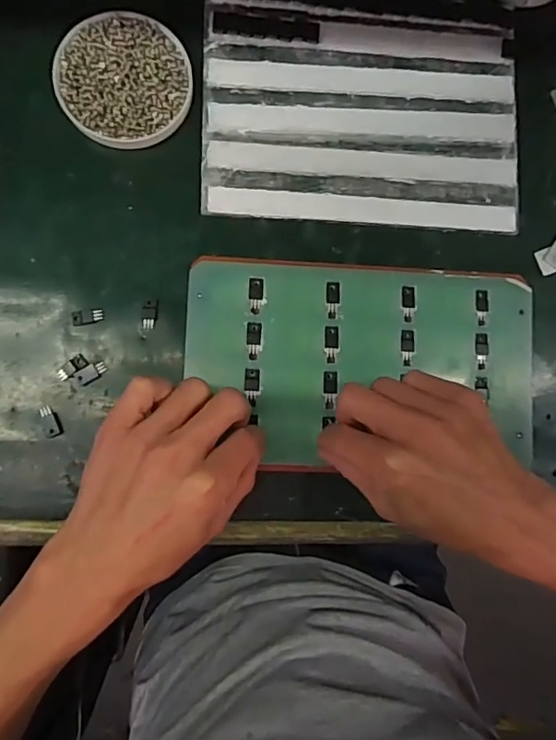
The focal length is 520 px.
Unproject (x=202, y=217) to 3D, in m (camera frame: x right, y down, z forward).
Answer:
(-0.057, -0.116, 0.394)

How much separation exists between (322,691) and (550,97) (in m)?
0.506

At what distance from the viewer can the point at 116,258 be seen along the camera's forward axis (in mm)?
393

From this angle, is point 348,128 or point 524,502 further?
point 348,128

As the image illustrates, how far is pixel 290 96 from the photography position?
0.403 meters

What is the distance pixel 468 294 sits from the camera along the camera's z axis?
37.7 cm

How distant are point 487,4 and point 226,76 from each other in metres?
0.225

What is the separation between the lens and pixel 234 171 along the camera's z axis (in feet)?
1.299

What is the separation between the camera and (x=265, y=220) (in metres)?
0.398

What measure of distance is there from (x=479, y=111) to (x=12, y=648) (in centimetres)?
49.2

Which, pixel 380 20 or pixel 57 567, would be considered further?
pixel 380 20

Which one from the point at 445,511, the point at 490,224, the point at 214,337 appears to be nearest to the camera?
the point at 445,511

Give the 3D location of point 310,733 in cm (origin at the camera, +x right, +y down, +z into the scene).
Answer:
(2.2, 24.9, 36.6)

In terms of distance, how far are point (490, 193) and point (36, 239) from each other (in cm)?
35.4

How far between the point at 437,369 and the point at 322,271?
109mm

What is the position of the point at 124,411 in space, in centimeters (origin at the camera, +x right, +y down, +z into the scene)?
(-8.6, 2.3, 29.5)

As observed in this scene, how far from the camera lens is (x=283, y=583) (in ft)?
1.647

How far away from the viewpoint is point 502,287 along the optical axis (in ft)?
1.243

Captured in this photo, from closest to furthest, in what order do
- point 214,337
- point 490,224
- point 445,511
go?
point 445,511
point 214,337
point 490,224

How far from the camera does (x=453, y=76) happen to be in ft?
1.351

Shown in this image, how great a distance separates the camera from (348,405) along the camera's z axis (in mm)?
311

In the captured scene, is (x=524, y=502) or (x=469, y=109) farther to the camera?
(x=469, y=109)

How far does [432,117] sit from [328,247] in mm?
136
